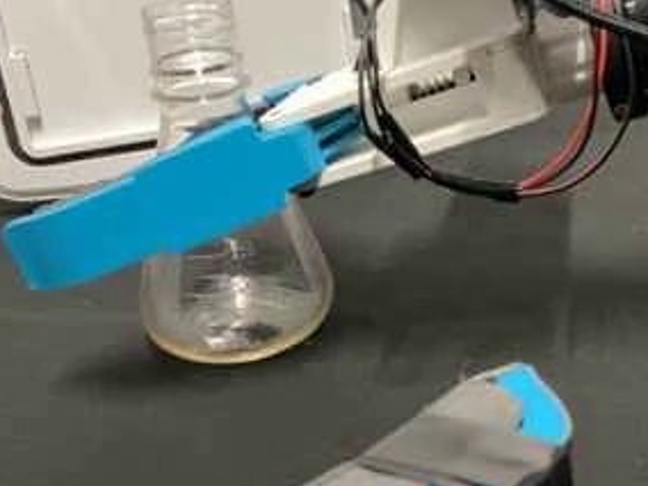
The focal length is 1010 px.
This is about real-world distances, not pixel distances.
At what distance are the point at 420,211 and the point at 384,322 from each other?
124 millimetres

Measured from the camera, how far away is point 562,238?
483 millimetres

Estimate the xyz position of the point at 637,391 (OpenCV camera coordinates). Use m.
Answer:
(0.112, 0.053, 0.357)

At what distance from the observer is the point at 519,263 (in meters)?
0.462

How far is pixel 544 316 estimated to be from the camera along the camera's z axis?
415 mm

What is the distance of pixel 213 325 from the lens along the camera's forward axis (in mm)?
388

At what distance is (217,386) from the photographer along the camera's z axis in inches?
15.40

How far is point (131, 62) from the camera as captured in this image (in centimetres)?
59.2

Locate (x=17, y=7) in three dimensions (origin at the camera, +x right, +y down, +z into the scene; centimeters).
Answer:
(-16.5, -12.6, 57.0)

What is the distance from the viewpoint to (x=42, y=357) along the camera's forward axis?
43.0 cm

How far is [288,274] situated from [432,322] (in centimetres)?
6.9

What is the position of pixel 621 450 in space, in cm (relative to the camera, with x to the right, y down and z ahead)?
(9.7, 6.8, 32.6)

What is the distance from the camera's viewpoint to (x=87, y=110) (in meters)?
0.598

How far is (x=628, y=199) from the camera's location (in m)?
0.518

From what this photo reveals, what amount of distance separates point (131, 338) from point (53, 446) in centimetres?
7.8
